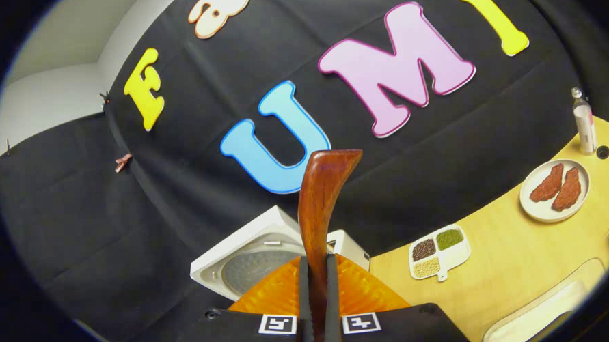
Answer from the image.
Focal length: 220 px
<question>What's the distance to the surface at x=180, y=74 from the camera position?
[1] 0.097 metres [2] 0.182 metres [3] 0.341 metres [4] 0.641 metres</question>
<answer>[4] 0.641 metres</answer>
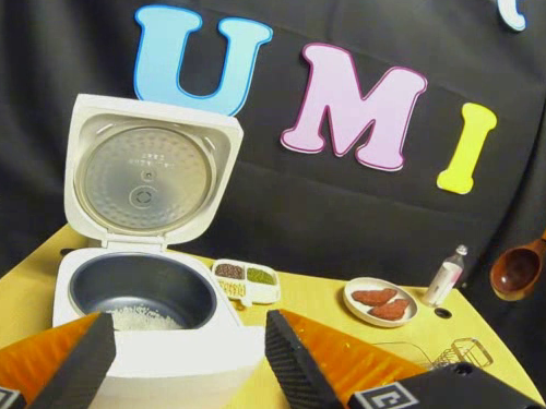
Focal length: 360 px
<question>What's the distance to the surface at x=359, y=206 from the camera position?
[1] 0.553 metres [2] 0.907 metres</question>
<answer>[2] 0.907 metres</answer>
